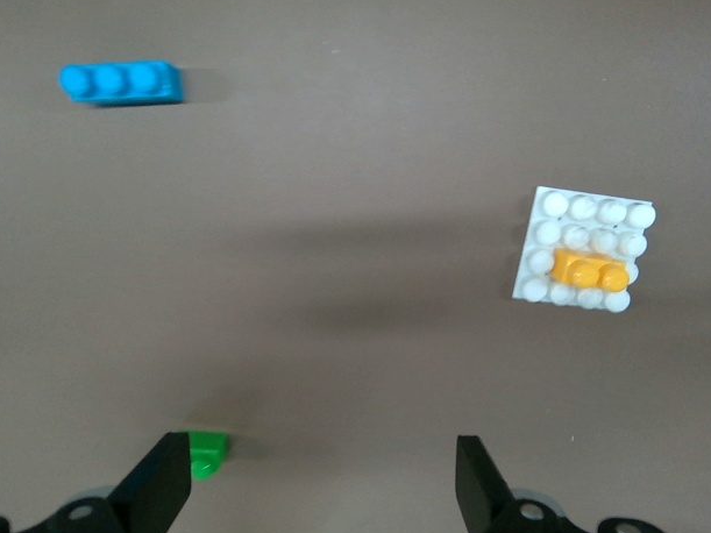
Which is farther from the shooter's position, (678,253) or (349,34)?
(678,253)

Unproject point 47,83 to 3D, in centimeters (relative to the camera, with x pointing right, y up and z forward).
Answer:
(-31.7, 18.8, 46.1)

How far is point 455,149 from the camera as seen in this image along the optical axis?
48.0cm

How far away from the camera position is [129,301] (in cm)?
51.9

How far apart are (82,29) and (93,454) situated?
498 mm

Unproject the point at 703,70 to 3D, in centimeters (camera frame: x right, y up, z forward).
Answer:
(35.4, 20.0, 46.1)

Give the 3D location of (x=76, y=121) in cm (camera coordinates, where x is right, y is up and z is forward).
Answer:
(-29.3, 15.2, 47.1)

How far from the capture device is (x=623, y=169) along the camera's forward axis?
48.6 centimetres

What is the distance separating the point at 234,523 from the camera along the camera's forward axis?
23.56 inches

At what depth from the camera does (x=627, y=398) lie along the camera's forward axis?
554mm

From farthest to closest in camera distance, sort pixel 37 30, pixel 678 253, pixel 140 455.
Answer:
1. pixel 140 455
2. pixel 678 253
3. pixel 37 30

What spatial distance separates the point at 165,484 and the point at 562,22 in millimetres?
514

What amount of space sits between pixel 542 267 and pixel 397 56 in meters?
0.273

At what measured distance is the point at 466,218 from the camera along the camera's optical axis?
498mm

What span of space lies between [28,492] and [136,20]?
60.1cm

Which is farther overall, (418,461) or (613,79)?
(418,461)

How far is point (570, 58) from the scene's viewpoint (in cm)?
45.8

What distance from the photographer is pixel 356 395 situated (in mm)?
550

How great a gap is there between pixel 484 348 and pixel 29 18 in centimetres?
59.4

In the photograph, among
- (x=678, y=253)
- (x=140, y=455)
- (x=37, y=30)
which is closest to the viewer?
(x=37, y=30)

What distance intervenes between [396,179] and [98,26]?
33.6 centimetres

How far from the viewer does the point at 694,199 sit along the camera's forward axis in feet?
1.620
